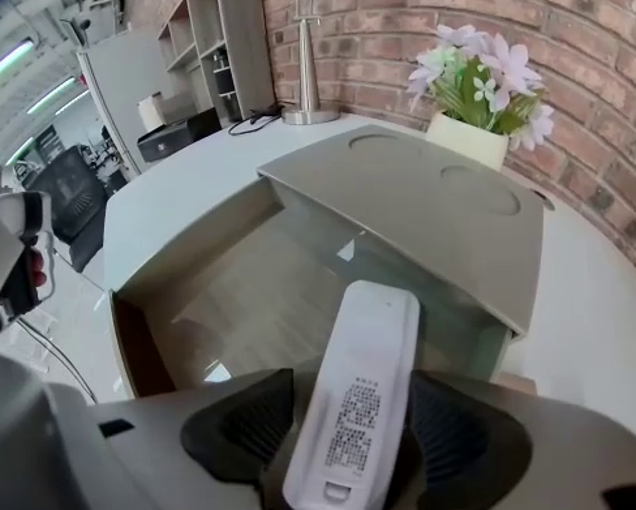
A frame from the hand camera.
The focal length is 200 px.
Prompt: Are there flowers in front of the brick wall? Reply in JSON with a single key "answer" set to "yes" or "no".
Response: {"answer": "yes"}

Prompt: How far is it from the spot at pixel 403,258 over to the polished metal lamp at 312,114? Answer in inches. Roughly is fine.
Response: Approx. 18 inches

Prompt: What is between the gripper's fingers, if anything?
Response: The gripper is holding a long white plastic object with a printed label on it.

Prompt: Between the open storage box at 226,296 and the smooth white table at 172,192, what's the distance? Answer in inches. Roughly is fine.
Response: Approx. 10 inches

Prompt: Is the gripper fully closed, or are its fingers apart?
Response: The gripper's fingers are apart, partly open around an object.

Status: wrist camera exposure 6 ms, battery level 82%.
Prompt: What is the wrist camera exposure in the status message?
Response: The wrist camera exposure is 6 ms.

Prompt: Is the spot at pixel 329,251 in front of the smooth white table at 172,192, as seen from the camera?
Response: Yes

